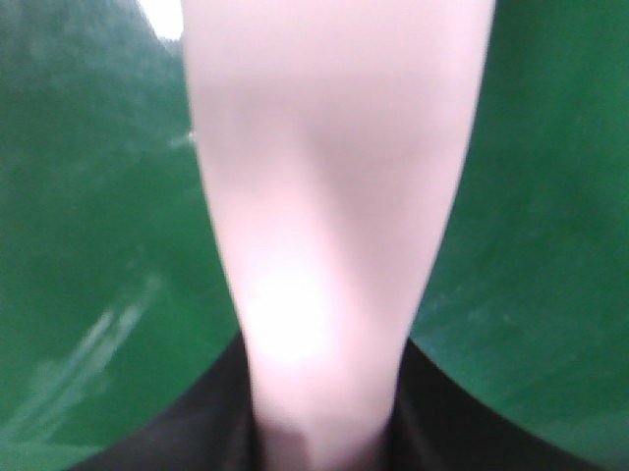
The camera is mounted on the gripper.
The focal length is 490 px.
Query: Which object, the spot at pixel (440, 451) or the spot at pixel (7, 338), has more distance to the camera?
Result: The spot at pixel (7, 338)
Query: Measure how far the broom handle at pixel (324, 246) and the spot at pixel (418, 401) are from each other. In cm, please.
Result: 2.8 centimeters
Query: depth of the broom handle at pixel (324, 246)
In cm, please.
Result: 8.0 centimeters
